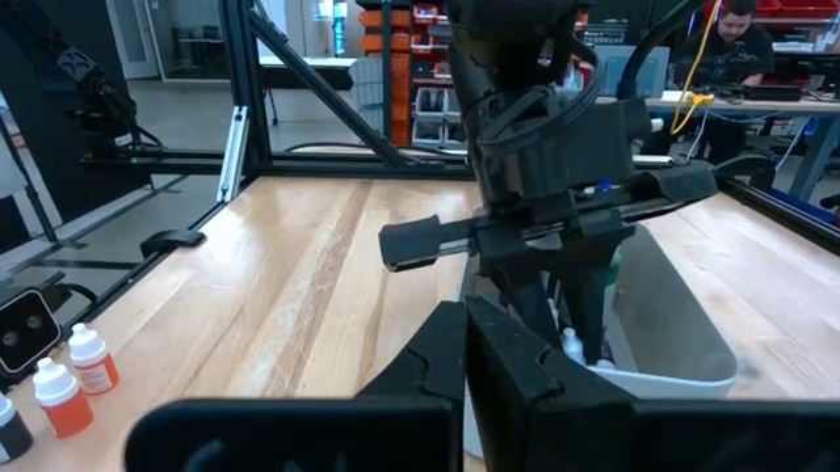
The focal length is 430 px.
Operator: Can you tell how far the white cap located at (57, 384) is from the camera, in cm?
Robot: 23.4 cm
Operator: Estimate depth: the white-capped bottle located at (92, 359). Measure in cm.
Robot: 26.3 cm
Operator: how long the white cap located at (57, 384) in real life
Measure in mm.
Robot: 26 mm
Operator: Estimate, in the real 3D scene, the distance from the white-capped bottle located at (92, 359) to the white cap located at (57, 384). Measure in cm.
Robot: 3.0 cm
